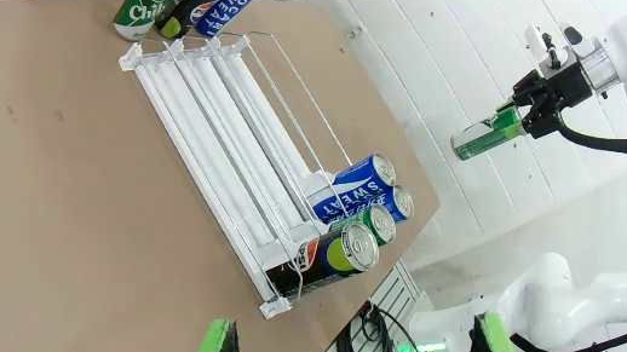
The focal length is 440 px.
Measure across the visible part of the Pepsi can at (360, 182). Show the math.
Real size ~ 13.4 cm
Endpoints: (315, 213), (390, 163)
Size in the image = sqrt((390 - 315)**2 + (213 - 163)**2) = 90 px
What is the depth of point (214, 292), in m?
0.48
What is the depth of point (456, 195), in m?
2.01
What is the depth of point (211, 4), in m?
0.57
